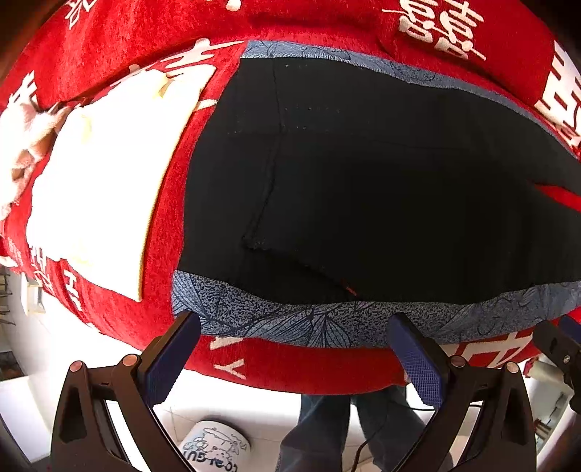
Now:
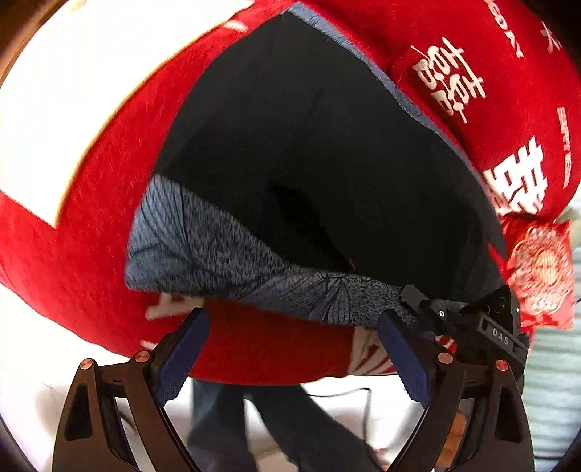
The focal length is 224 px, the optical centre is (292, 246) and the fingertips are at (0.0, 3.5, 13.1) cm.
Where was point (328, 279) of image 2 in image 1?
[312, 316]
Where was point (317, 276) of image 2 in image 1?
[301, 315]
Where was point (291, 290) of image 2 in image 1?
[276, 329]
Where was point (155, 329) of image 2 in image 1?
[218, 356]
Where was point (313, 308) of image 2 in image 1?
[309, 338]
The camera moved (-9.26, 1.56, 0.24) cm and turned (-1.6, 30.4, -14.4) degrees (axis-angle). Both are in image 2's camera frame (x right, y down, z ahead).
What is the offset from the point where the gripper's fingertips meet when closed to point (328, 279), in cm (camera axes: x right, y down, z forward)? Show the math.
In image 1: (312, 316)
Lens distortion: small
Corrected for the turn = (312, 316) rotated by (1.6, -30.4, 14.4) degrees = (167, 304)
Disparity in x = 167 − 328 = -161 px
Pixels from centre = 167 − 292 = -125 px
Depth = (focal length × move right − pixels from centre × move ahead) / disparity = (224 × (-9.26) − (-125) × 0.24) / (-161) = (-2074.24 − (-30)) / (-161) = -2044.24 / (-161) = 12.7 cm
Right of the camera = (x − centre x) × depth / focal length = (328 − 292) × 12.7 / 224 = 2.0 cm
Down from the camera = (y − centre y) × depth / focal length = (279 − 246) × 12.7 / 224 = 1.9 cm
Offset = (right, down, depth) − fingertips = (2.0, 1.9, 12.7) − (0.0, 3.5, 13.1) = (2.0, -1.6, -0.4) cm
Is that point where the fingertips would close? maybe
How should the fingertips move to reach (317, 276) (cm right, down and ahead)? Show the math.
In image 1: (301, 315)
Lens distortion: small
Corrected for the turn = (301, 315) rotated by (1.6, -30.4, 14.4) degrees = (153, 302)
Disparity in x = 153 − 317 = -164 px
Pixels from centre = 153 − 292 = -139 px
Depth = (focal length × move right − pixels from centre × move ahead) / disparity = (224 × (-9.26) − (-139) × 0.24) / (-164) = (-2074.24 − (-33.36)) / (-164) = -2040.88 / (-164) = 12.4 cm
Right of the camera = (x − centre x) × depth / focal length = (317 − 292) × 12.4 / 224 = 1.4 cm
Down from the camera = (y − centre y) × depth / focal length = (276 − 246) × 12.4 / 224 = 1.7 cm
Offset = (right, down, depth) − fingertips = (1.4, 1.7, 12.4) − (0.0, 3.5, 13.1) = (1.4, -1.8, -0.7) cm
Is that point where the fingertips would close? no
